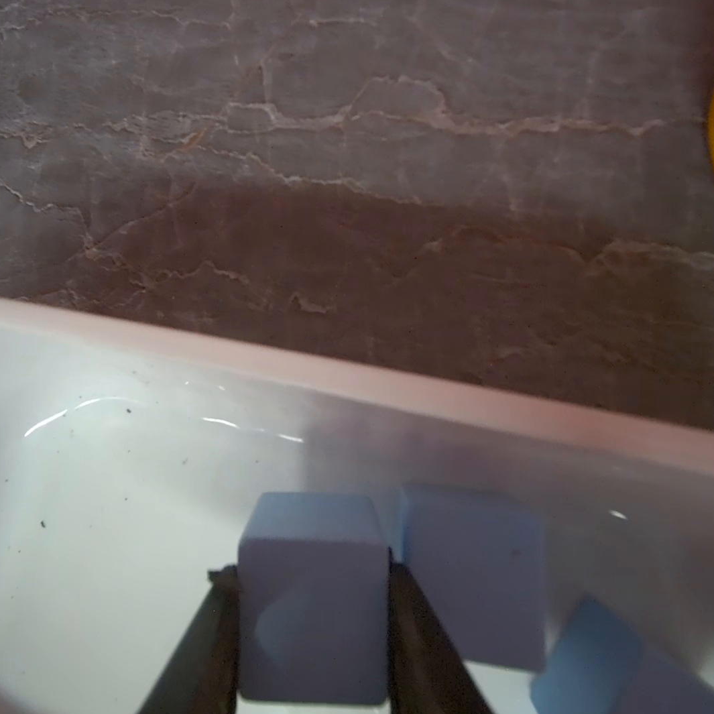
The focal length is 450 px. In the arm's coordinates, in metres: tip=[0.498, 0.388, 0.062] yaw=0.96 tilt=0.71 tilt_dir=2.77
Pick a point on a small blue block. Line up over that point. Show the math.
Small blue block: pixel (470, 536)
Where the gripper would land: (310, 597)
Error right in the picture: about 0.034 m
Error up in the picture: about 0.012 m
Picture right, in the arm's axes = (cos(yaw), sin(yaw)) = (cos(0.96), sin(0.96)) = (0.574, 0.819)
Picture up, in the arm's axes = (-sin(yaw), cos(yaw)) = (-0.819, 0.574)
Move = error right * picture right + error up * picture up = 0.034 * (0.574, 0.819) + 0.012 * (-0.819, 0.574) = (0.010, 0.035) m
Goal = tip + move = (0.498, 0.388) + (0.010, 0.035) = (0.508, 0.423) m
Length of the move = sqrt(0.010^2 + 0.035^2) = 0.036 m
Lined up to begin with (within 0.02 m)? 0.036 >= 0.02, so no
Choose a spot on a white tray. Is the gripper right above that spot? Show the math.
White tray: pixel (0, 477)
Where the gripper would land: (310, 597)
Error right in the picture: about -0.110 m
Error up in the picture: about 0.019 m
Picture right, in the arm's axes = (cos(yaw), sin(yaw)) = (cos(0.96), sin(0.96)) = (0.574, 0.819)
Picture up, in the arm's axes = (-sin(yaw), cos(yaw)) = (-0.819, 0.574)
Move = error right * picture right + error up * picture up = -0.110 * (0.574, 0.819) + 0.019 * (-0.819, 0.574) = (-0.079, -0.079) m
Goal = tip + move = (0.498, 0.388) + (-0.079, -0.079) = (0.419, 0.309) m
Length of the move = sqrt((-0.079)^2 + (-0.079)^2) = 0.112 m
Lined up (within 0.02 m)? 0.112 >= 0.02, so no
